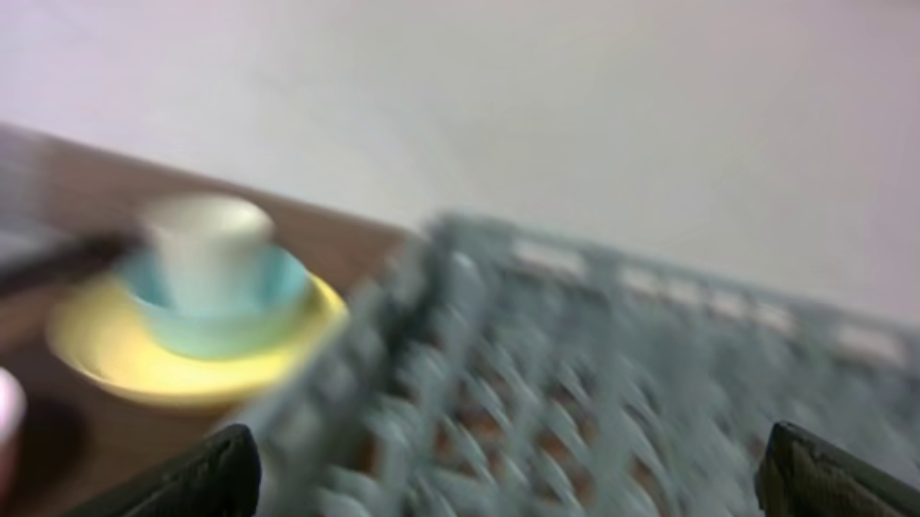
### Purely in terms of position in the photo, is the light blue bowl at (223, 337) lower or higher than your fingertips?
higher

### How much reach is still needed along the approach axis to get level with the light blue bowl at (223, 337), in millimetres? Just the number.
222

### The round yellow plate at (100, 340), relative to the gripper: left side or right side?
left

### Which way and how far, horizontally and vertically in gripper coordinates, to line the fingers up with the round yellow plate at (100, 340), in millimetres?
278 left, then 111 down

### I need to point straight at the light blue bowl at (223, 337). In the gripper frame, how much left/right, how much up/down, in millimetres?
187 left, then 104 down

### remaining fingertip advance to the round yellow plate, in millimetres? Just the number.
228

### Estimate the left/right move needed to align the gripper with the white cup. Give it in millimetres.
198 left

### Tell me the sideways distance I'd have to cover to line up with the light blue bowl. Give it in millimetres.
187 left

